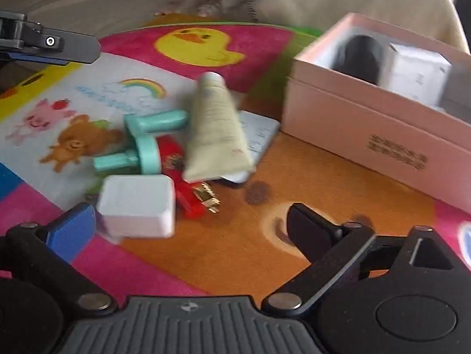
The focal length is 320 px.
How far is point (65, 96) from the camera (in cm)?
32.0
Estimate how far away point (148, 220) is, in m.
0.179
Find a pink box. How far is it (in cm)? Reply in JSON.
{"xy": [460, 154], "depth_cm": 16.6}
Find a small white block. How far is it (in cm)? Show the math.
Position in the image: (135, 205)
Edges: (135, 175), (135, 237)
Apparent span = 237 - 175 = 62 px
Actual span: about 3.9 cm
Distance from the camera = focal length * actual span / apparent span = 320 * 3.9 / 62 = 20.1 cm
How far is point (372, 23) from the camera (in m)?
0.332
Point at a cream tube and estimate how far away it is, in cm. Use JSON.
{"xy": [217, 144], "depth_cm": 22.2}
